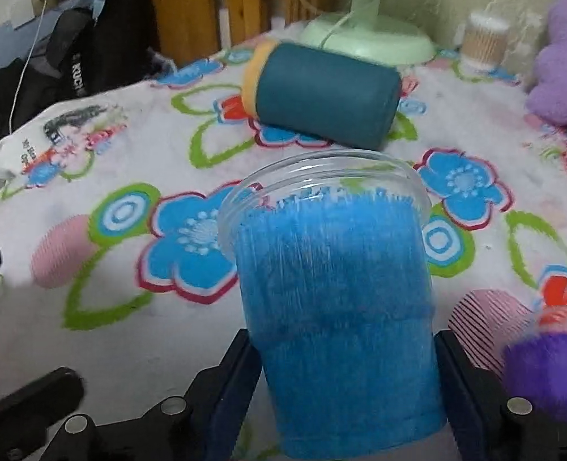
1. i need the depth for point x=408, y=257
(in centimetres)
9.2 centimeters
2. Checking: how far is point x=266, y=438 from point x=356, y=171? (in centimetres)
11.5 centimeters
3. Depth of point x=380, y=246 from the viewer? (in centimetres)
9.0 centimeters
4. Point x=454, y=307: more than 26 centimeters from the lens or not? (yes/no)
no
